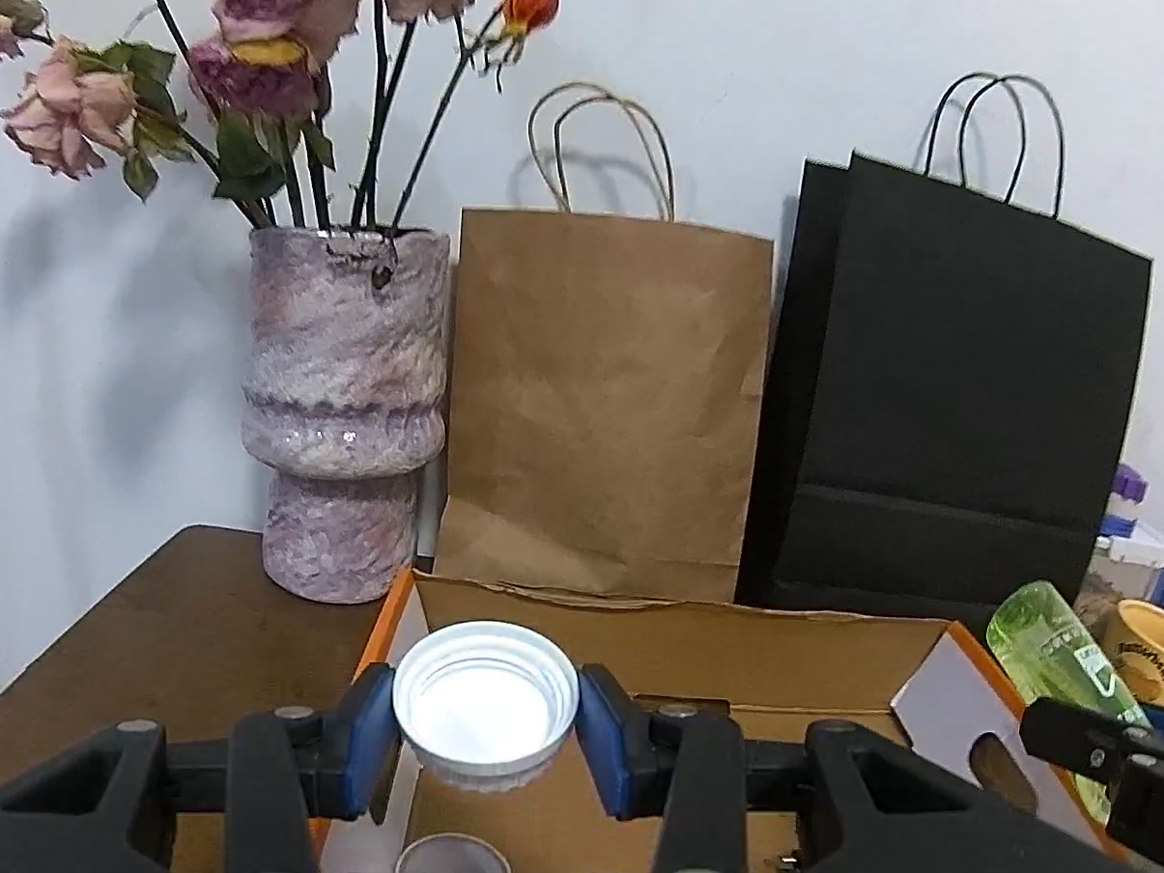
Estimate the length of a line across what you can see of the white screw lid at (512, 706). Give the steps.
True span ≈ 3.6 cm
Endpoints: (394, 706), (578, 706)
Span in pixels = 578 - 394 = 184 px
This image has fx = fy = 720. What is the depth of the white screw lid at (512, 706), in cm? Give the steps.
Distance from the camera = focal length · true span / span in pixels = 720 · 3.6 / 184 = 14.1 cm
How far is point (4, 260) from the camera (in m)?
0.531
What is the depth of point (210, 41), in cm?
26.4
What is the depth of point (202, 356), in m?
0.542
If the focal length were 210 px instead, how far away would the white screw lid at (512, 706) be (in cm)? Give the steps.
Distance from the camera = focal length · true span / span in pixels = 210 · 3.6 / 184 = 4.1 cm
